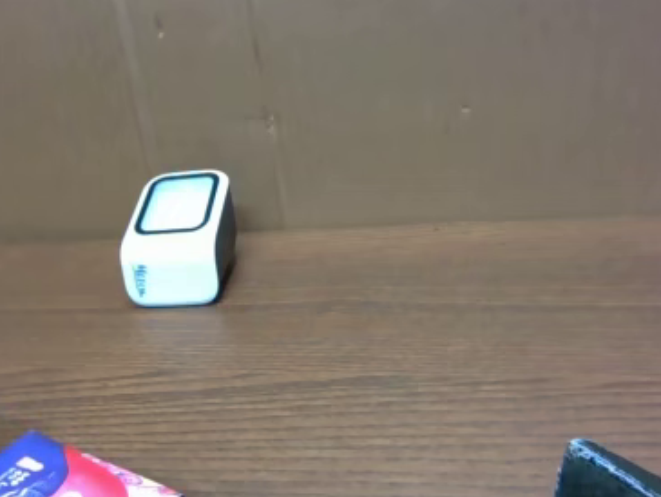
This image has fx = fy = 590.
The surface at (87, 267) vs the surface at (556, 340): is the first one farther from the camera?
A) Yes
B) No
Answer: A
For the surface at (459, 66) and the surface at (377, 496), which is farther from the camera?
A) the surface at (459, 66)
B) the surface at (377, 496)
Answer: A
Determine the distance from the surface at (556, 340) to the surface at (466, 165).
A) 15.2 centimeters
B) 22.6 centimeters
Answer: B
